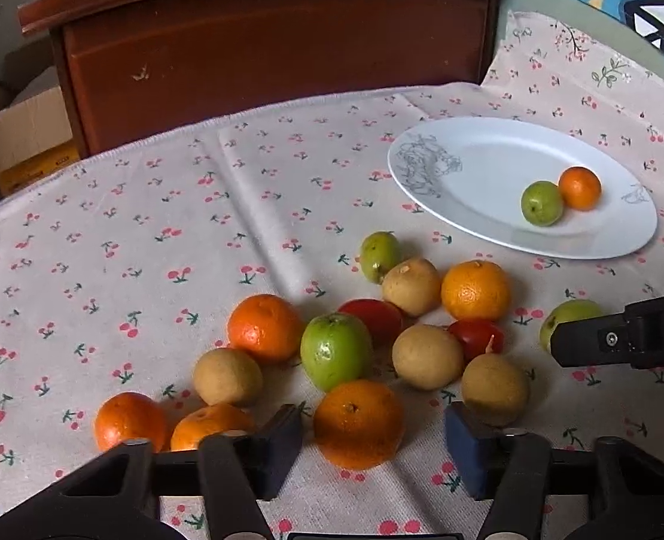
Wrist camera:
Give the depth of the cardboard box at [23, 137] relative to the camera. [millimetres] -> ~410 mm.
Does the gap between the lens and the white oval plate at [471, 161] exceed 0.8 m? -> No.
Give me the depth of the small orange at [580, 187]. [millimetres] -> ~263 mm.
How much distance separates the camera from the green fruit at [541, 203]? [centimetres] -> ~24.7 cm.
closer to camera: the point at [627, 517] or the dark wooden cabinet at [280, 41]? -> The point at [627, 517].
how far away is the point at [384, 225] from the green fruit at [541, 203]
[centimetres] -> ~9.8 cm.
